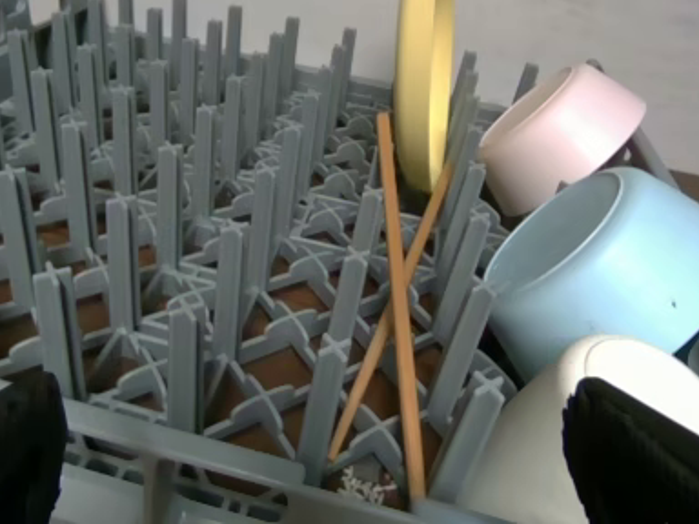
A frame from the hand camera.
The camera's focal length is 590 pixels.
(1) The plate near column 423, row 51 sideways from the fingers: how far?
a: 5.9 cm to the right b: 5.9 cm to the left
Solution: a: 5.9 cm to the right
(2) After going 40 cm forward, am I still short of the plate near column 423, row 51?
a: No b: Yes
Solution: a: No
